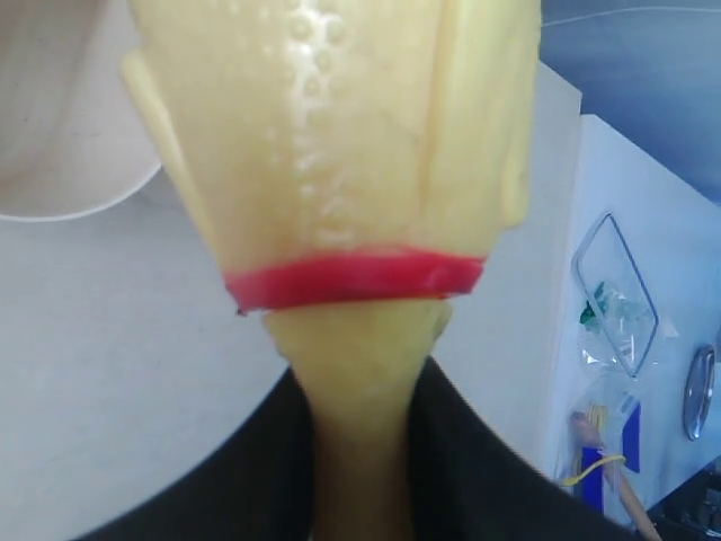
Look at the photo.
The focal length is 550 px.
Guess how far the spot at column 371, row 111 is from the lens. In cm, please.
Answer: 7.9cm.
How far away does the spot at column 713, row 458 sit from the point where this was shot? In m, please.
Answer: 1.818m.
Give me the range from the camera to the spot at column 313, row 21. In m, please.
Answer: 0.074m.
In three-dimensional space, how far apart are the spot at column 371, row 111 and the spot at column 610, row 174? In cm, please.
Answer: 95.9cm.
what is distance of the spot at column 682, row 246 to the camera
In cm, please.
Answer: 128.0cm.
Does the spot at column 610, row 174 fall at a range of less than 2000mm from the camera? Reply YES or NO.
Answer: YES.
